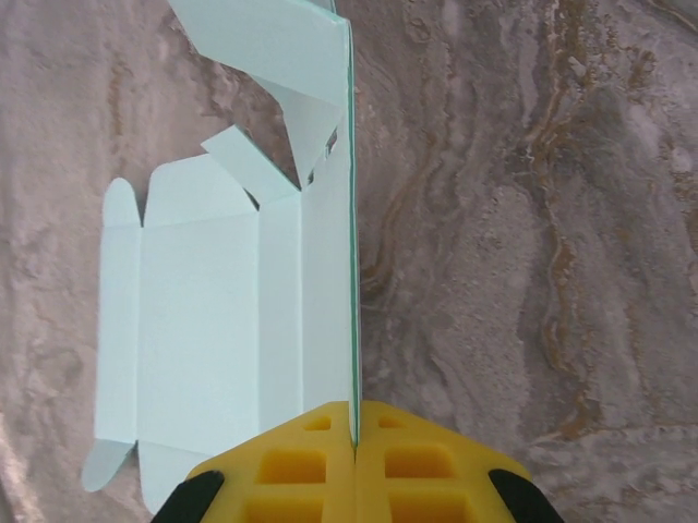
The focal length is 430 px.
Compute the depth of the box at pixel [207, 316] in camera coordinates. Report lengths in centimeters. Leave out the unit.
25.7
Please report the distance between the lens and pixel [648, 353]. Report lengths in centimeters. Leave out the unit.
26.3
Length of the straight line joining pixel [205, 165] and the box at pixel [207, 316]? Report lengths in centimeters. Leave out the unit.
9.4
Camera distance of pixel [402, 166]? Report lengths in centimeters. Leave out the unit.
29.9
